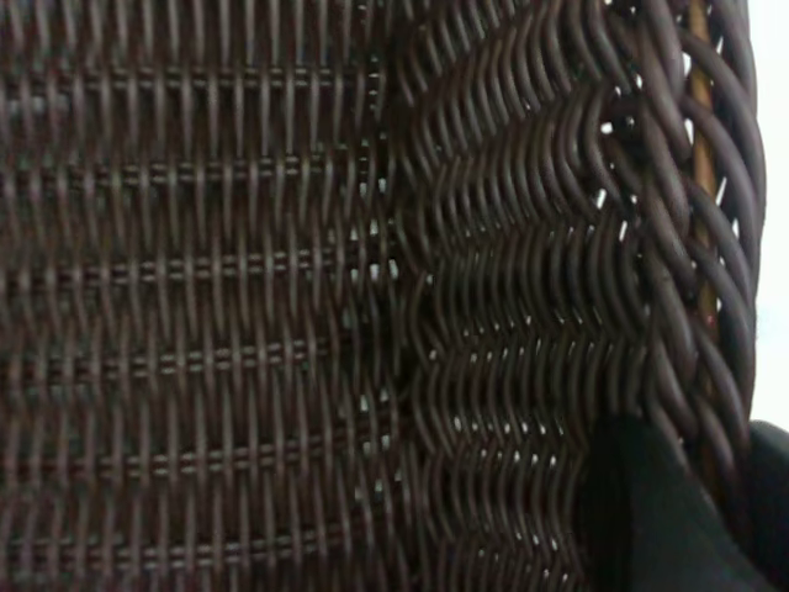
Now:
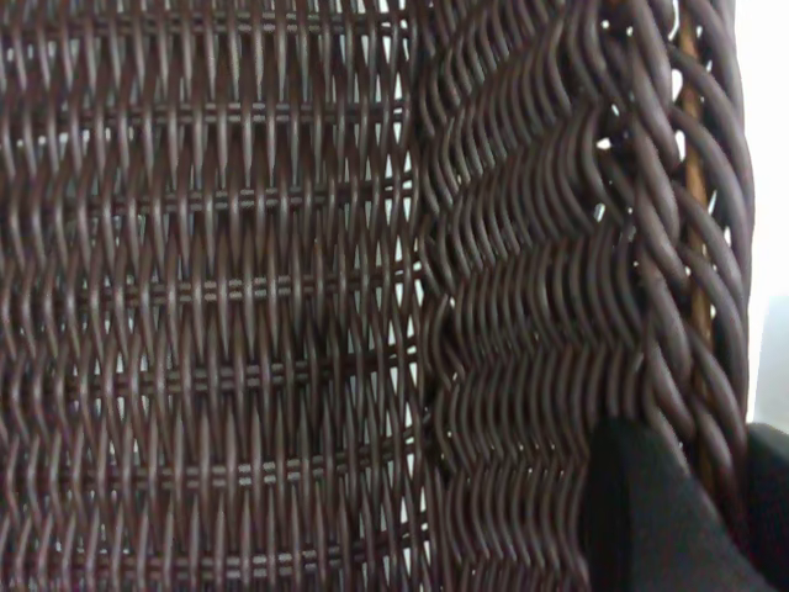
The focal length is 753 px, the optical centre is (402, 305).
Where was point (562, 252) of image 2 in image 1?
moved
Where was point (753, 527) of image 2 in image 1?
on the gripper
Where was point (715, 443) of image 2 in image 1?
moved
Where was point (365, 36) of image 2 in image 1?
out of view
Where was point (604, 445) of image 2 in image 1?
on the gripper
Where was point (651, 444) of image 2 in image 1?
on the gripper
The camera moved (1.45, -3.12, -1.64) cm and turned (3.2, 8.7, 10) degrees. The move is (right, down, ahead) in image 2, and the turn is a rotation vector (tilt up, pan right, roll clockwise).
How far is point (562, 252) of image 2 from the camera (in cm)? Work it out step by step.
Match in image 1: it moved, so can't triangulate
Estimated depth: about 15.9 cm
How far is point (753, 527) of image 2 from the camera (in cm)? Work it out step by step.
Match in image 1: it moves with the camera, so can't triangulate
Estimated depth: about 11.5 cm
